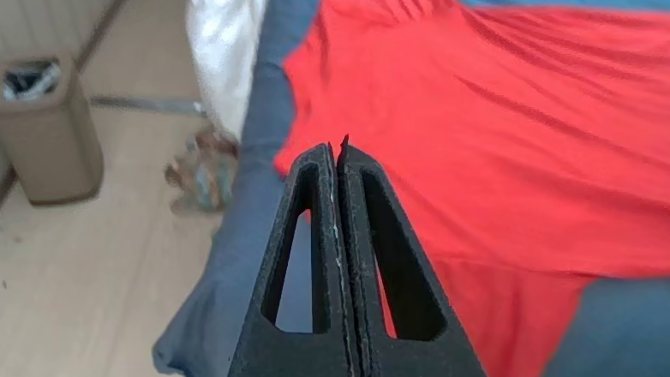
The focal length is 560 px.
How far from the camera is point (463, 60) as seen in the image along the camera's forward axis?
26.69 inches

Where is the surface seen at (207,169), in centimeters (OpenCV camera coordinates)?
(-31.7, -4.8, 134.8)

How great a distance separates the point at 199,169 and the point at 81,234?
0.32 metres

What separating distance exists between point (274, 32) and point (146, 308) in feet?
2.28

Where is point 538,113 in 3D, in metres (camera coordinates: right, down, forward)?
(0.208, -0.078, 0.598)

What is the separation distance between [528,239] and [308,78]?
0.981ft

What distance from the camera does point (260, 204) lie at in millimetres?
517

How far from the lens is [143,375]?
1.06m

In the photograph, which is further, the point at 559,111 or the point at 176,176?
the point at 176,176

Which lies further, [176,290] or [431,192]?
[176,290]

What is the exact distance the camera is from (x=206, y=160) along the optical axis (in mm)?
1378

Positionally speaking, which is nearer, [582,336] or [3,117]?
[582,336]

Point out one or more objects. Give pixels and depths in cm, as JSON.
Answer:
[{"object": "red T-shirt", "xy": [559, 132], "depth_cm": 57.7}]

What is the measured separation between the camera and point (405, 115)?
59.6cm

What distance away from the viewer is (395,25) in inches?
29.01

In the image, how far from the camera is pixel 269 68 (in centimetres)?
69.6

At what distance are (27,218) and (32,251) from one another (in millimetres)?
108

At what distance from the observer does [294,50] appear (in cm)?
68.8
